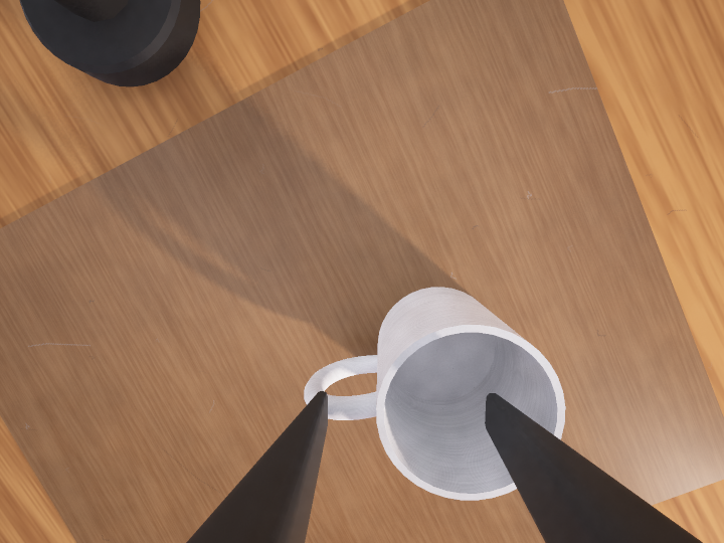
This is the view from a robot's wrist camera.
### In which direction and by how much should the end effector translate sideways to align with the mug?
right 31 millimetres

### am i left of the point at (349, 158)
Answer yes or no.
no

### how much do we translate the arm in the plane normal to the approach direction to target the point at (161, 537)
left 159 millimetres, down 137 millimetres

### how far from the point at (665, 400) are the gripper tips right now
181 millimetres

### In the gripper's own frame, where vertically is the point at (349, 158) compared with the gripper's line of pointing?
up 115 millimetres

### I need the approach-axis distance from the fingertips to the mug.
69 millimetres

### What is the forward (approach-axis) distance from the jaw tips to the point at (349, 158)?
75 millimetres

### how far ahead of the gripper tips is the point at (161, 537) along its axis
78 millimetres

